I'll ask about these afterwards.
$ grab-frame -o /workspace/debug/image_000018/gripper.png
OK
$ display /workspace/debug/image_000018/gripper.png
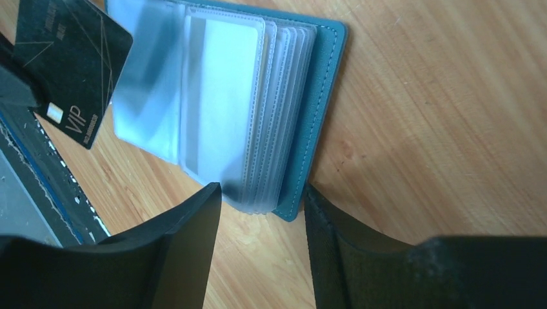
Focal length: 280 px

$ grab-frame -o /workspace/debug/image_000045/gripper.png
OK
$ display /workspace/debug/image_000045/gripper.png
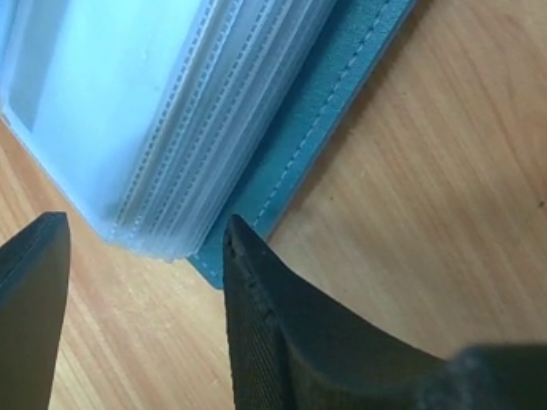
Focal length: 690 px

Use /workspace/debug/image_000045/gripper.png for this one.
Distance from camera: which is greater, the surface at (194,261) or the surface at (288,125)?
The surface at (194,261).
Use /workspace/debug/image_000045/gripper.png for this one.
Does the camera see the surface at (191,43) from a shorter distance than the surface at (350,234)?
Yes.
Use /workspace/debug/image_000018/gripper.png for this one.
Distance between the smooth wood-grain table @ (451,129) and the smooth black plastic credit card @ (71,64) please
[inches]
7.1 inches.
